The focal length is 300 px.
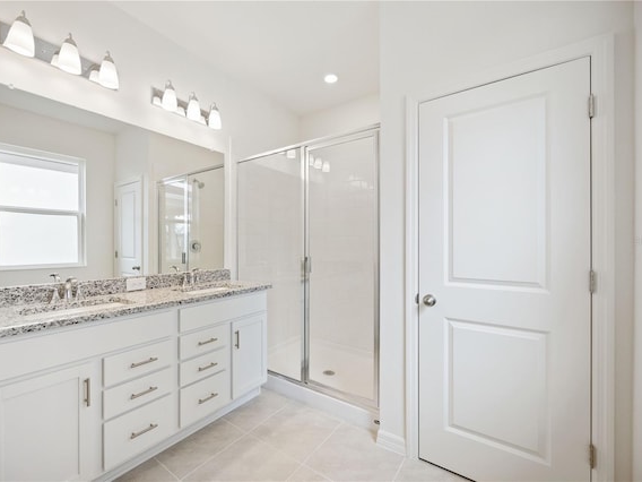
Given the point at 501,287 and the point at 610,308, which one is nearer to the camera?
the point at 610,308

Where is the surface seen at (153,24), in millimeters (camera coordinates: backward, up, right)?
(-2064, 1515, -1177)

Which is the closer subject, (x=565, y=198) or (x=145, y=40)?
(x=565, y=198)

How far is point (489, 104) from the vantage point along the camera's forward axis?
4.87 ft

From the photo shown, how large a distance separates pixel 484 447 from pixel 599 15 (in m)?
2.00

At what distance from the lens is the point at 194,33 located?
215 cm

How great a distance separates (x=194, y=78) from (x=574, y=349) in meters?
2.96

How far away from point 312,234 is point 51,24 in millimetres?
2034

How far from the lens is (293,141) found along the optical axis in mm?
3471

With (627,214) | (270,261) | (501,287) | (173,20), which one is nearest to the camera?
(627,214)

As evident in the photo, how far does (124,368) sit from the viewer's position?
4.70ft

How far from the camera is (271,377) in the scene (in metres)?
2.53

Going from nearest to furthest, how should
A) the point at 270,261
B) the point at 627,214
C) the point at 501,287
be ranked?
the point at 627,214 → the point at 501,287 → the point at 270,261

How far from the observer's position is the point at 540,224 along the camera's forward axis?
54.4 inches

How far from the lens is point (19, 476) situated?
3.73 ft

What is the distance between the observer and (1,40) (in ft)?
4.77

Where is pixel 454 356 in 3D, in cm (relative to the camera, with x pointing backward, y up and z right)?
(-159, -61, 70)

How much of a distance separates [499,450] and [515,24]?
2.05 m

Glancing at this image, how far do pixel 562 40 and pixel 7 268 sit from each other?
2.85m

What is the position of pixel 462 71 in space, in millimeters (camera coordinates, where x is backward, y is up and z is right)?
(-1563, 870, 729)

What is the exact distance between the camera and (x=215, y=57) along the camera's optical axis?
242 centimetres

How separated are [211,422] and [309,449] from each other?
71 centimetres
